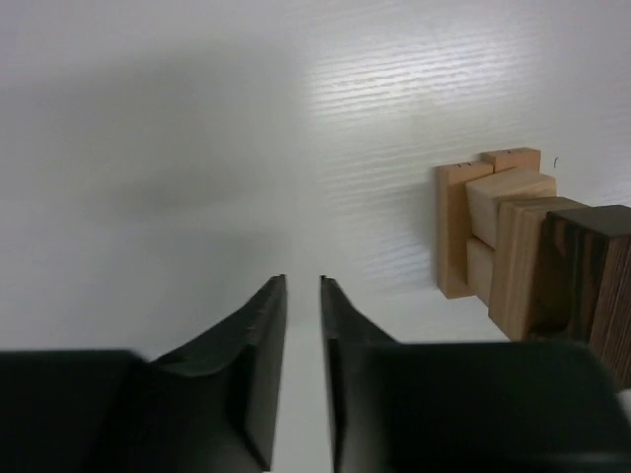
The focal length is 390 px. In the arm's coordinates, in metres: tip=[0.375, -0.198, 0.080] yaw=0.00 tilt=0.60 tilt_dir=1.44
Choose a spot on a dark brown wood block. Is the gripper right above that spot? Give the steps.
Dark brown wood block: at (590, 236)
Going straight down, the gripper lands at: (295, 236)
Offset right in the image ≈ 0.090 m
Offset up in the image ≈ 0.025 m
Image right, in the arm's axes = (cos(yaw), sin(yaw)) = (cos(0.00), sin(0.00)) = (1.000, 0.000)
Image up, in the arm's axes = (-sin(yaw), cos(yaw)) = (0.000, 1.000)
Move = offset right × image right + offset up × image up = 0.090 × (1.000, 0.000) + 0.025 × (0.000, 1.000) = (0.090, 0.025) m
Target = tip + move = (0.375, -0.198) + (0.090, 0.025) = (0.465, -0.173) m
Length of the move = √(0.090² + 0.025²) = 0.093 m
Lined up (within 0.02 m)? 0.093 ≥ 0.02, so no
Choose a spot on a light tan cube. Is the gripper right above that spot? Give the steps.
Light tan cube: at (518, 182)
Going straight down, the gripper lands at: (295, 236)
Offset right in the image ≈ 0.102 m
Offset up in the image ≈ 0.034 m
Image right, in the arm's axes = (cos(yaw), sin(yaw)) = (cos(0.00), sin(0.00)) = (1.000, 0.000)
Image up, in the arm's axes = (-sin(yaw), cos(yaw)) = (0.000, 1.000)
Move = offset right × image right + offset up × image up = 0.102 × (1.000, 0.000) + 0.034 × (0.000, 1.000) = (0.102, 0.034) m
Target = tip + move = (0.375, -0.198) + (0.102, 0.034) = (0.477, -0.164) m
Length of the move = √(0.102² + 0.034²) = 0.108 m
Lined up (within 0.02 m)? 0.108 ≥ 0.02, so no
